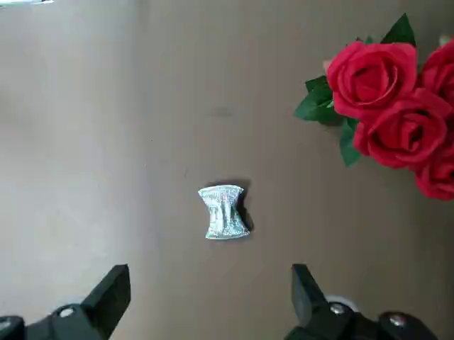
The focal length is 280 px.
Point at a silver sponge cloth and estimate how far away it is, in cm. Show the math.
Pixel: (223, 211)
Endpoints: (219, 185), (227, 239)
Apparent size = √((227 - 219)² + (239 - 185)²) = 55 px
Real size ≈ 11.7 cm
Distance from the camera = focal length × real size / apparent size = 280 × 11.7 / 55 = 59.6 cm
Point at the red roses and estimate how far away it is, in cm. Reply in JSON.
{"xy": [397, 106], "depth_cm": 21.6}
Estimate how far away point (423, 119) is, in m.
0.214
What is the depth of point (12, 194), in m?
0.608
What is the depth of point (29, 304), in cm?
63.6
